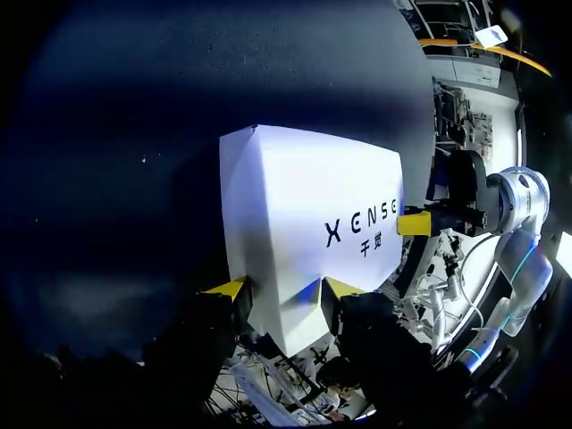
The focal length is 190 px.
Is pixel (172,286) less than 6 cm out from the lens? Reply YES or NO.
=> NO.
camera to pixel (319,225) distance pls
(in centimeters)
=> Approx. 10.5 cm.
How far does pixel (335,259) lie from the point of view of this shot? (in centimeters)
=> Approx. 11.6 cm.
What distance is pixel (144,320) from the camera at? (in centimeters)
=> Approx. 9.9 cm.
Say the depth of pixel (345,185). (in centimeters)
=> Approx. 11.8 cm.
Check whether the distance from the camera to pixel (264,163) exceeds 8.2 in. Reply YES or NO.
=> NO.
